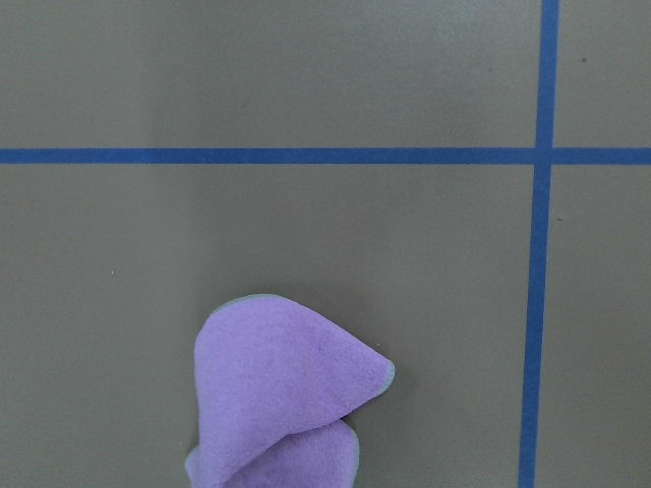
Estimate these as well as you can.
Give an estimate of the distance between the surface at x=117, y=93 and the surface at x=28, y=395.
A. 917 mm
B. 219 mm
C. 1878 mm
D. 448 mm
B.
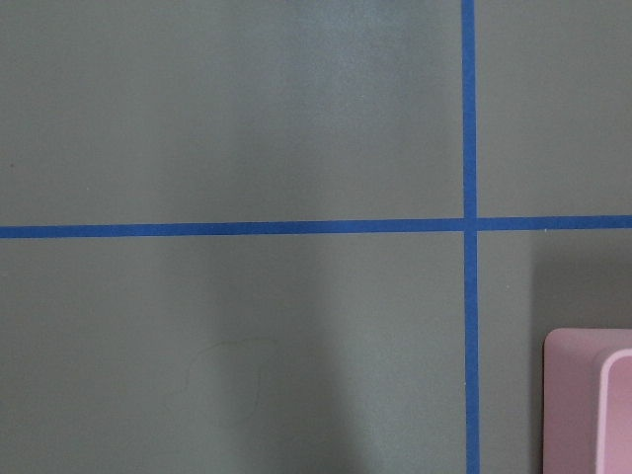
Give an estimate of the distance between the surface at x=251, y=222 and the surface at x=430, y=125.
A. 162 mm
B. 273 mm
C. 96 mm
A.
